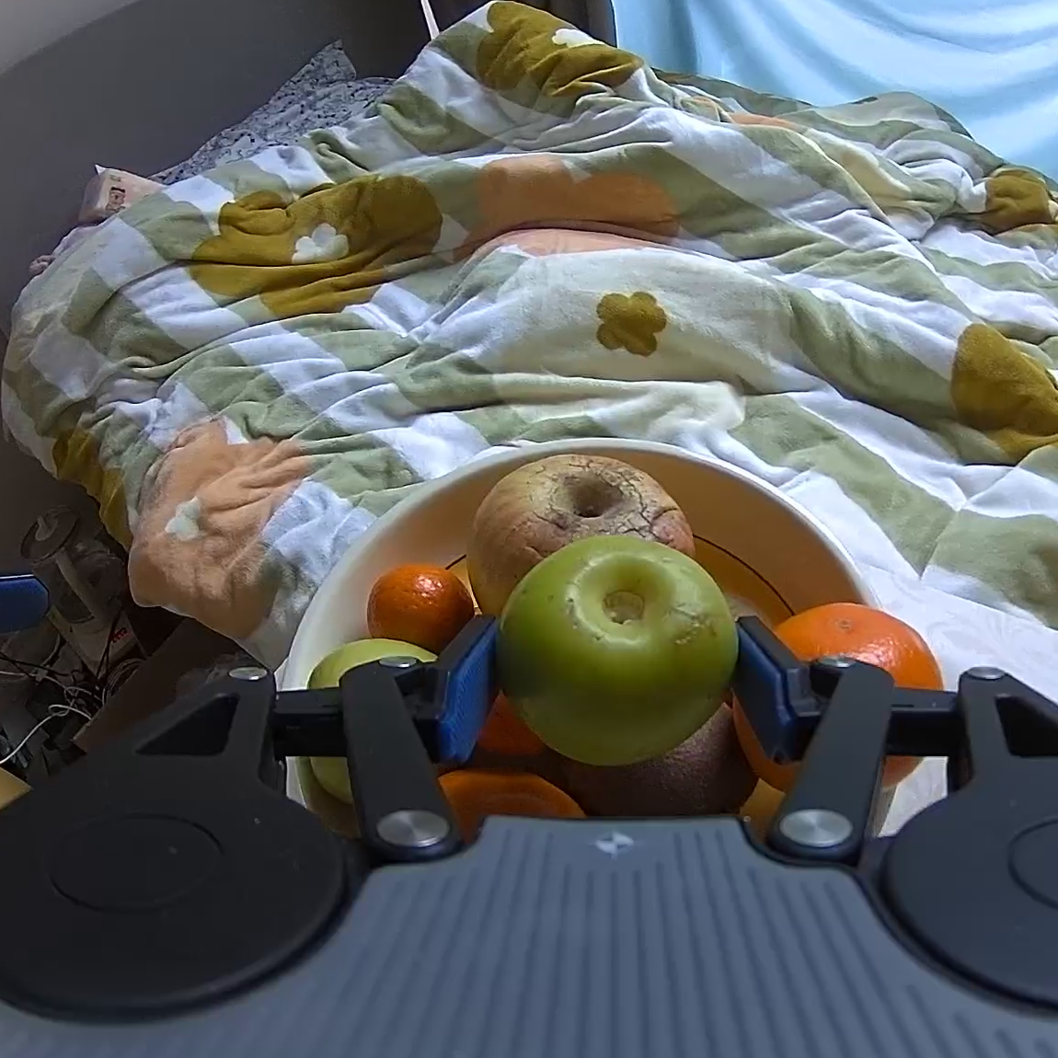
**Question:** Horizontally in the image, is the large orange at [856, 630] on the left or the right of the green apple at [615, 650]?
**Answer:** right

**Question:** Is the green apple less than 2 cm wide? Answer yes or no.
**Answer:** no

